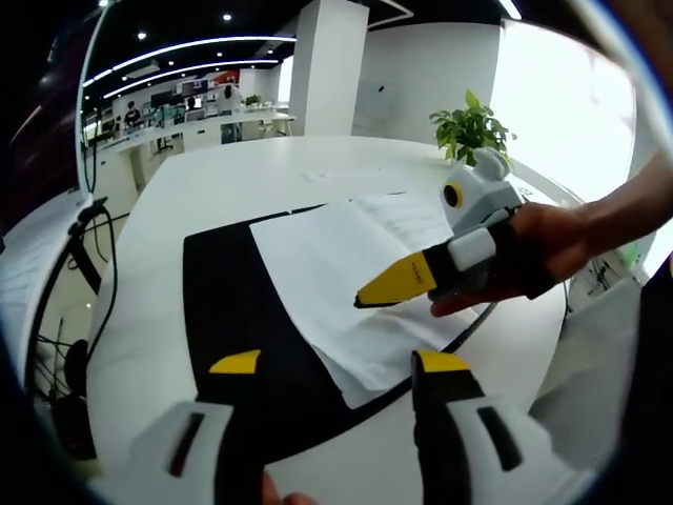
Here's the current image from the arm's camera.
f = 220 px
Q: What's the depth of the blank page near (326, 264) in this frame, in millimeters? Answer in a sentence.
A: The camera sees the blank page near (326, 264) at a depth of 276 mm.
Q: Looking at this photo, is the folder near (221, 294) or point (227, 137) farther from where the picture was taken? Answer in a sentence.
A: Between point (227, 137) and the folder near (221, 294), the one that lies farther from the camera is point (227, 137).
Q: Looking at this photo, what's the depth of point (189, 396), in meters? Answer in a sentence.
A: Along the camera's viewing axis, point (189, 396) is 0.128 m out.
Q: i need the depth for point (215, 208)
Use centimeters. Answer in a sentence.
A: From where the picture was taken, point (215, 208) is about 36.4 cm away.
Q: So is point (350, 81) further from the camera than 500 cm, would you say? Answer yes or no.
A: no
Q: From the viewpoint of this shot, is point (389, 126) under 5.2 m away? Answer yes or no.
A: yes
